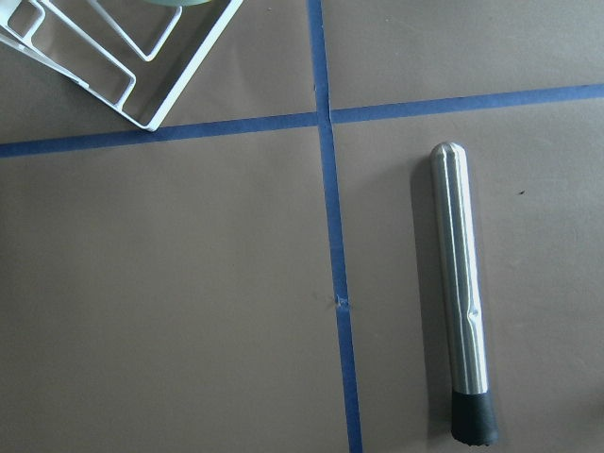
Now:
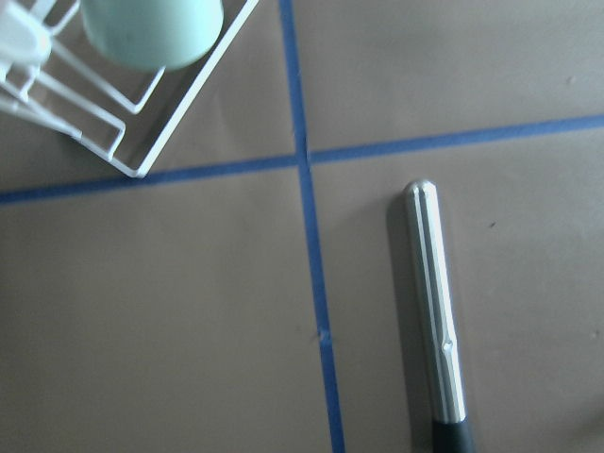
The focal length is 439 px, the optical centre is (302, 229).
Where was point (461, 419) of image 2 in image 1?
[484, 390]
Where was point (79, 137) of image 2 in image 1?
[87, 88]
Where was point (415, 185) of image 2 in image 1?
[443, 147]
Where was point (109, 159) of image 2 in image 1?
[118, 111]
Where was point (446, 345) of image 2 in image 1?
[471, 315]
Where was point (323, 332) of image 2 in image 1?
[340, 299]
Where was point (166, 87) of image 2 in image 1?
[181, 35]
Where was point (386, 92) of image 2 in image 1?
[415, 47]
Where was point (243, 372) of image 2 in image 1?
[256, 340]
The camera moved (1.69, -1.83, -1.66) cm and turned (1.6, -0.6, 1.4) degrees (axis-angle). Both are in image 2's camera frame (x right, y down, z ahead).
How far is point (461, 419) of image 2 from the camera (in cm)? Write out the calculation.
In image 1: (484, 390)
Lens distortion: small
Corrected for the turn = (484, 390) rotated by (-1.6, 0.6, -1.4) degrees = (495, 400)
Shift in x = 495 - 461 = 34 px
Pixels from centre = 495 - 302 = 193 px
Depth = (focal length * move right - pixels from centre * move ahead) / shift = (439 * 1.69 - 193 * (-1.66)) / 34 = (741.91 - (-320.38)) / 34 = 1062.29 / 34 = 31.2 cm
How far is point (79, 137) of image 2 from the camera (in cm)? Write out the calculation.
In image 1: (87, 88)
Lens distortion: small
Corrected for the turn = (87, 88) rotated by (-1.6, 0.6, -1.4) degrees = (91, 107)
Shift in y = 107 - 137 = -30 px
Pixels from centre = 107 - 229 = -122 px
Depth = (focal length * move down - pixels from centre * move ahead) / shift = (439 * (-1.83) - (-122) * (-1.66)) / (-30) = (-803.37 - 202.52) / (-30) = -1005.89 / (-30) = 33.5 cm
